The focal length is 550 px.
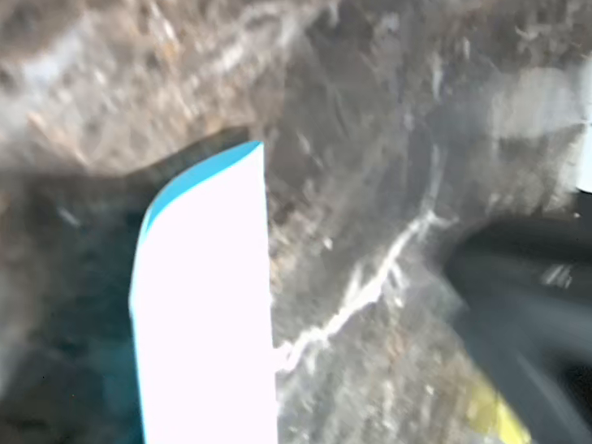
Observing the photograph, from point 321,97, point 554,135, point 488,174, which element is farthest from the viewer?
point 554,135

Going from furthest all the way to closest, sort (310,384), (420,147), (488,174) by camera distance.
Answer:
1. (488,174)
2. (420,147)
3. (310,384)

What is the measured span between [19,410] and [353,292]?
0.366 feet

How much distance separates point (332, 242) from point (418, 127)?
0.061 metres

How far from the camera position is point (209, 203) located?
97mm

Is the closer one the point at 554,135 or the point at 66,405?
the point at 66,405

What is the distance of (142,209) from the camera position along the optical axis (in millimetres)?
85

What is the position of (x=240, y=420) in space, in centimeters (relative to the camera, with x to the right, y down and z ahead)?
(-1.3, 4.1, 12.2)

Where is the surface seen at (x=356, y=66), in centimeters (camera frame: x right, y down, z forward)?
(1.3, -3.7, 14.4)

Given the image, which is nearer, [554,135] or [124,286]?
[124,286]

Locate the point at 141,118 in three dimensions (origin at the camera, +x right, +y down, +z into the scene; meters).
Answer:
(-0.024, -0.015, 0.082)

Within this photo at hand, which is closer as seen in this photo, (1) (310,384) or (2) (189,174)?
(2) (189,174)

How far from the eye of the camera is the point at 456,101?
0.223 meters

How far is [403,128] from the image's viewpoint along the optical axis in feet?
0.593

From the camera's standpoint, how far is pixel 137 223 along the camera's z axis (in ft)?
0.278

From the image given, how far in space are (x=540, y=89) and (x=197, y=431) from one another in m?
0.313

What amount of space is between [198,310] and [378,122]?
0.084 metres

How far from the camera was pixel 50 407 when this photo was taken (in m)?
0.076

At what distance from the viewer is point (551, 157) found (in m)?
0.428

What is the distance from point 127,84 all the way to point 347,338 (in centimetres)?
11.4

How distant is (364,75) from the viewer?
14.9cm

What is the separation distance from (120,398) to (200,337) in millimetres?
19

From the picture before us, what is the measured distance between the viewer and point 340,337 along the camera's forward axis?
0.547ft
